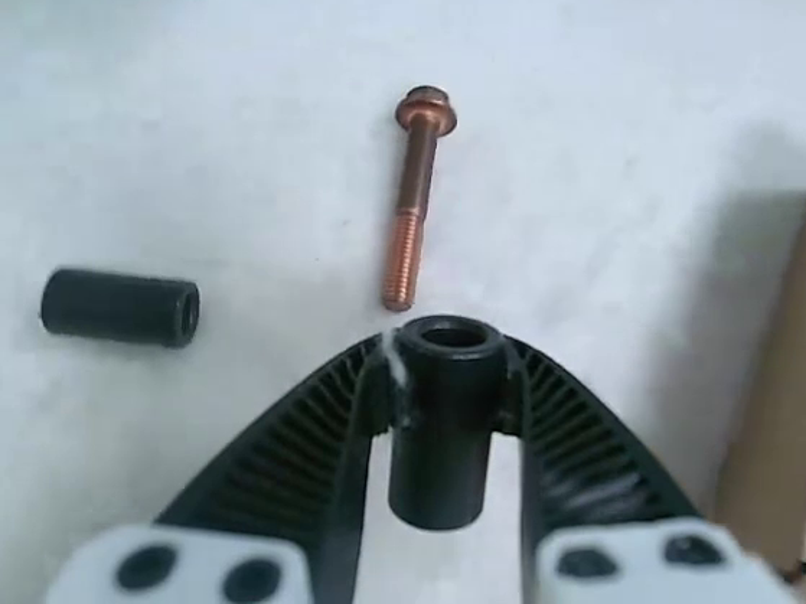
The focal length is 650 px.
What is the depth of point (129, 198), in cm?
19.8
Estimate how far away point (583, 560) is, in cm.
7.5
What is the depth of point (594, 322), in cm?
20.4
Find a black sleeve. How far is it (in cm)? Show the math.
Position in the image: (446, 418)
Endpoints: (450, 317), (458, 528)
Size in the image = sqrt((458 - 450)^2 + (528 - 317)^2) = 211 px
Real size ≈ 4.2 cm
Distance = focal length * real size / size in the image = 650 * 4.2 / 211 = 12.9 cm
